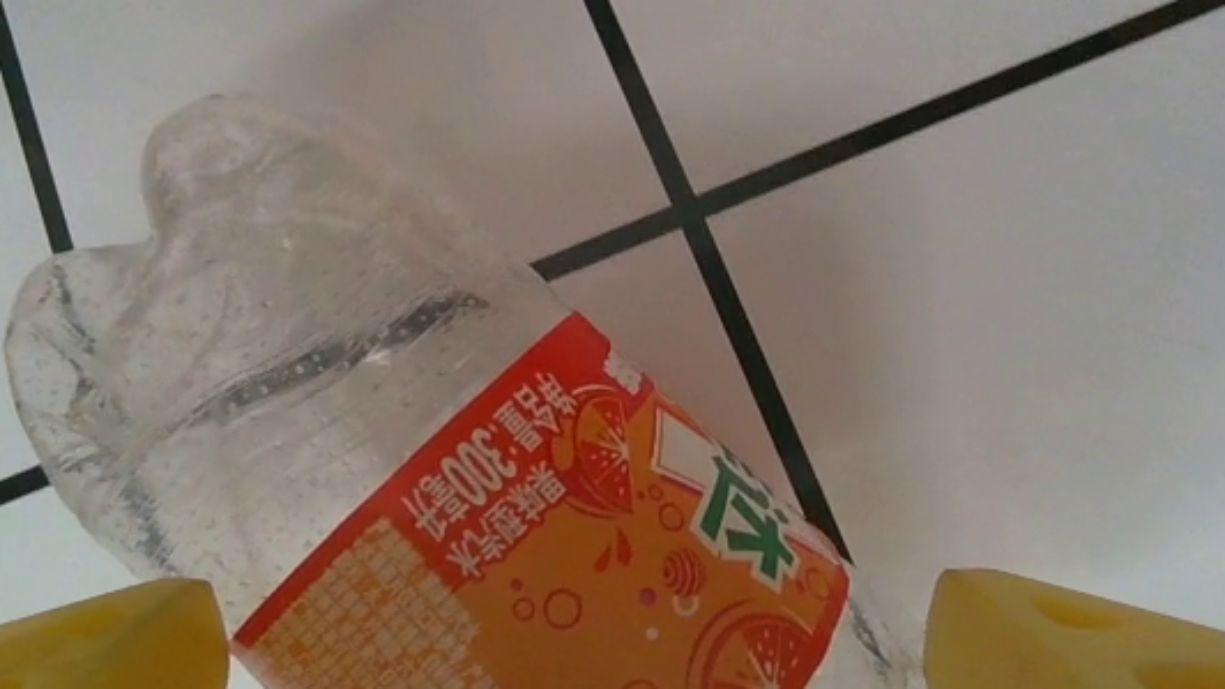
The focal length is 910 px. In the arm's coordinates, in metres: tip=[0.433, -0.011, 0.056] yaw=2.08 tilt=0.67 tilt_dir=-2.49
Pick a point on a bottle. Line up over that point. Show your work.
Bottle: pixel (537, 611)
Where the gripper would land: (574, 624)
Gap right in the picture: about -0.003 m
Gap up in the picture: about 0.001 m
Picture right, in the arm's axes = (cos(yaw), sin(yaw)) = (cos(2.08), sin(2.08)) = (-0.487, 0.873)
Picture up, in the arm's axes = (-sin(yaw), cos(yaw)) = (-0.873, -0.487)
Move = gap right * picture right + gap up * picture up = -0.003 * (-0.487, 0.873) + 0.001 * (-0.873, -0.487) = (0.001, -0.003) m
Target = tip + move = (0.433, -0.011) + (0.001, -0.003) = (0.434, -0.014) m
Length of the move = sqrt(0.001^2 + (-0.003)^2) = 0.003 m
Lined up already (within 0.02 m)? 0.003 < 0.02, so yes
